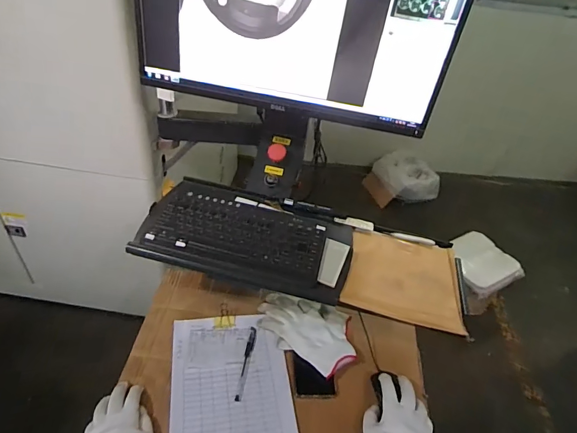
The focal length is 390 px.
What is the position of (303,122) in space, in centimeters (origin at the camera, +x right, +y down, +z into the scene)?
(3.4, -20.8, 86.7)

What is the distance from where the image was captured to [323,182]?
2.353m

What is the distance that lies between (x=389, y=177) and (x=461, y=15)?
5.011 feet

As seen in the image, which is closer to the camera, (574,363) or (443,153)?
(574,363)

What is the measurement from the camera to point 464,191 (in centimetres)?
228.8

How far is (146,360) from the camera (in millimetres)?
731

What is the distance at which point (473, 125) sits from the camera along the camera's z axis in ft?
7.127

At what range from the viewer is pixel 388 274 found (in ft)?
2.327

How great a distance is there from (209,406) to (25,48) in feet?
2.796

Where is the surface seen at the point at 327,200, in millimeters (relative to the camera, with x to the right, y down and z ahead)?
(228, -95, 2307)

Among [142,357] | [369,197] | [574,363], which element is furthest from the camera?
[369,197]

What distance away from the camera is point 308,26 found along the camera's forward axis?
2.157 ft

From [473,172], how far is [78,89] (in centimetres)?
202.1

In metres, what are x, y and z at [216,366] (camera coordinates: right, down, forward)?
(-0.135, 0.282, 0.731)

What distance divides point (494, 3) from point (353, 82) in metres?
1.869

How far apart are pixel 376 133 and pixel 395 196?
39.0cm

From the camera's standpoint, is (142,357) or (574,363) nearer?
(142,357)

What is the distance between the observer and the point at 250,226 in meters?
0.731

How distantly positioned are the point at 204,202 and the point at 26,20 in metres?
0.559

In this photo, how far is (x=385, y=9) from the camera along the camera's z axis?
618 millimetres

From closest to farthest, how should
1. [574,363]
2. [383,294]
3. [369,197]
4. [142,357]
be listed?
[383,294], [142,357], [574,363], [369,197]

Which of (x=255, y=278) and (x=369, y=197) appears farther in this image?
(x=369, y=197)

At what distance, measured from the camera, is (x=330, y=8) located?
0.635 metres
